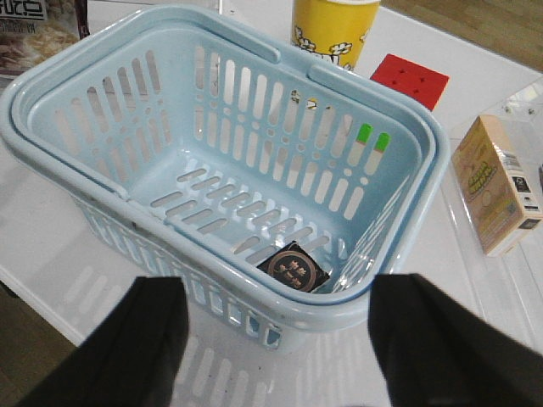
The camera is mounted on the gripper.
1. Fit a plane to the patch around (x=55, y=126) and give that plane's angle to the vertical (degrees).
5
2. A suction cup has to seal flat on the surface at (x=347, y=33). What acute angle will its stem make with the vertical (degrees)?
85
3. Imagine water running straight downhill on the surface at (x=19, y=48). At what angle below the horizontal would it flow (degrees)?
75
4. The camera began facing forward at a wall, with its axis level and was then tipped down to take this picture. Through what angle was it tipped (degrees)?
54
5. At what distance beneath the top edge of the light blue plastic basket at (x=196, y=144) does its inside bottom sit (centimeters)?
17.9
